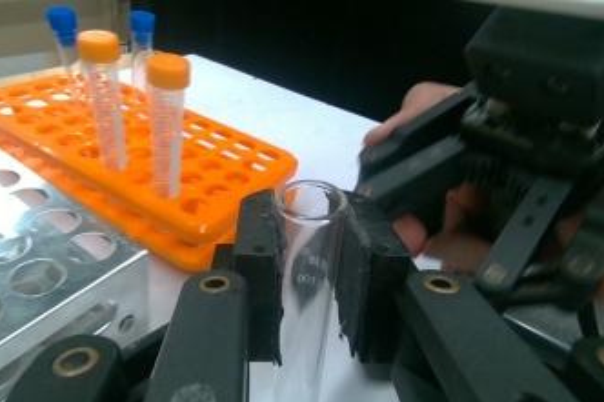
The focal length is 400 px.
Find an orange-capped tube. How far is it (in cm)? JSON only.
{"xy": [168, 68], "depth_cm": 18.9}
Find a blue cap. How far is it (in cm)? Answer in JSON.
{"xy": [60, 26], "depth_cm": 24.0}
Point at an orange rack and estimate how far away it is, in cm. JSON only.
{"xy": [37, 122], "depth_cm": 28.9}
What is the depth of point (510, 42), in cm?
12.1
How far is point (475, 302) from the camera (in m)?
0.067
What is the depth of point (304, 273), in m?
0.092
